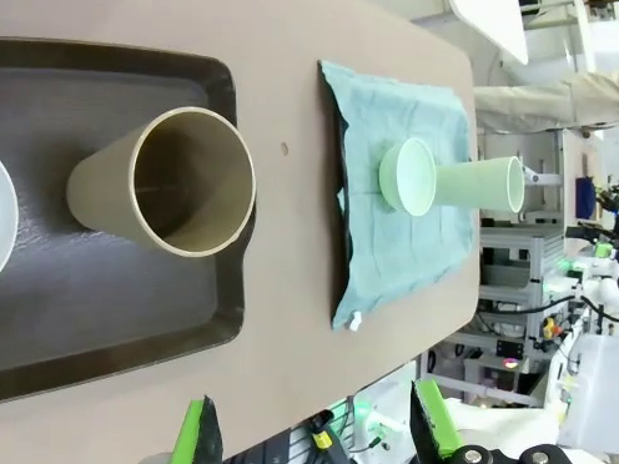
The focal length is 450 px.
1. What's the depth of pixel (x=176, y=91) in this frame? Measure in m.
0.448 m
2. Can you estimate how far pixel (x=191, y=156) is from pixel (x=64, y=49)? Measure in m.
0.161 m
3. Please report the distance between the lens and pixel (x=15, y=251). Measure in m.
0.323 m
